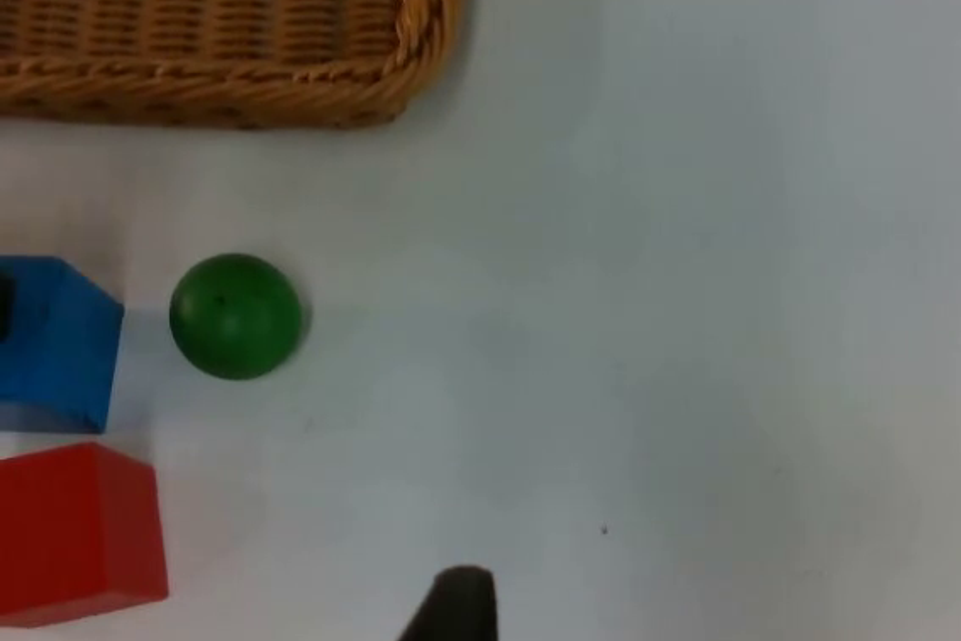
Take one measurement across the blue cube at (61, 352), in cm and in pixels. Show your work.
Actual size ≈ 6.1 cm
Edge pixels: (61, 260), (61, 429)
Size in the image = 429 - 260 = 169 px
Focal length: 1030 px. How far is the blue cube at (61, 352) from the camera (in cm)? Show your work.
Depth = focal length · actual size / size in the image = 1030 · 6.1 / 169 = 37.2 cm
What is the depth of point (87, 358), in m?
0.364
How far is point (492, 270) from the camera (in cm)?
39.3
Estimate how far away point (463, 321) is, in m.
0.387
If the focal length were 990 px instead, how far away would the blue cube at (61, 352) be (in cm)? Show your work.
Depth = focal length · actual size / size in the image = 990 · 6.1 / 169 = 35.7 cm
